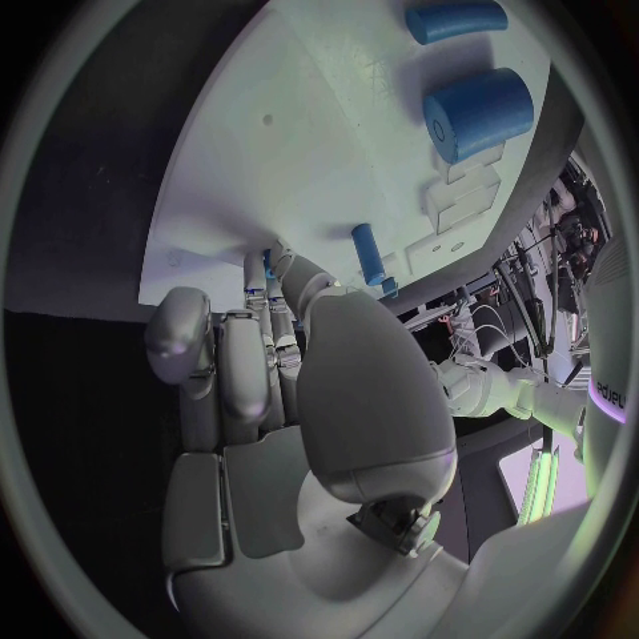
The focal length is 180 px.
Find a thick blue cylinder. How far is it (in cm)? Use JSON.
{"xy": [362, 236], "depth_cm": 12.7}
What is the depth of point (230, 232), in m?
0.104
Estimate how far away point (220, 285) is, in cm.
17.5
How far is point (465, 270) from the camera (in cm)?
38.6
